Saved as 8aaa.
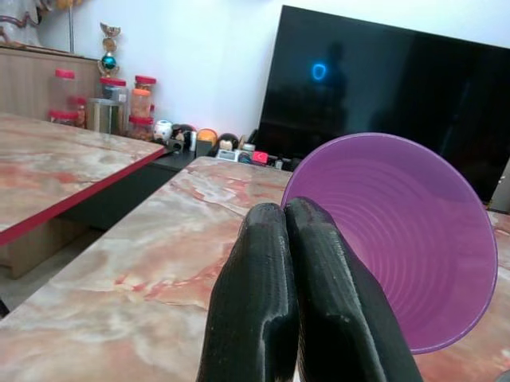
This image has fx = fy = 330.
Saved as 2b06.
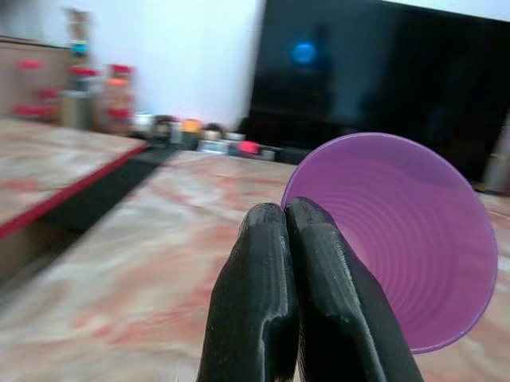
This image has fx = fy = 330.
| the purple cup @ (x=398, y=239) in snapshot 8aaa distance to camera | 15.3 cm. |
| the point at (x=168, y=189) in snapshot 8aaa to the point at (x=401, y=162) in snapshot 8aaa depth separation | 48.1 cm. |
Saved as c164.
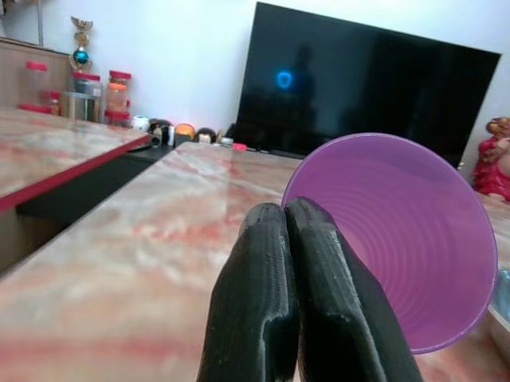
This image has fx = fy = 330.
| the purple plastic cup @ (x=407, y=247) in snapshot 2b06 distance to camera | 14.7 cm. |
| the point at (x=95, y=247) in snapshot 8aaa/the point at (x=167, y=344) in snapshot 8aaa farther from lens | The point at (x=95, y=247) in snapshot 8aaa. |
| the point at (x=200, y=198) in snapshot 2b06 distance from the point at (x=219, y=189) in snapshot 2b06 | 6.4 cm. |
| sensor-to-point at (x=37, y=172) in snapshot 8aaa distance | 57.9 cm. |
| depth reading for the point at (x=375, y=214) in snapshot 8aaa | 15.7 cm. |
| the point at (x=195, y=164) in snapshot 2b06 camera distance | 77.7 cm. |
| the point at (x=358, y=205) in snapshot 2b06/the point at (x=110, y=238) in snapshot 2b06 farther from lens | The point at (x=110, y=238) in snapshot 2b06. |
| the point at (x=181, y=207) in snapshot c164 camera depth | 45.0 cm. |
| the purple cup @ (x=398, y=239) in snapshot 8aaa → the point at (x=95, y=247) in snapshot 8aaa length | 36.2 cm. |
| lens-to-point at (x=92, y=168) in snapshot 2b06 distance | 63.0 cm. |
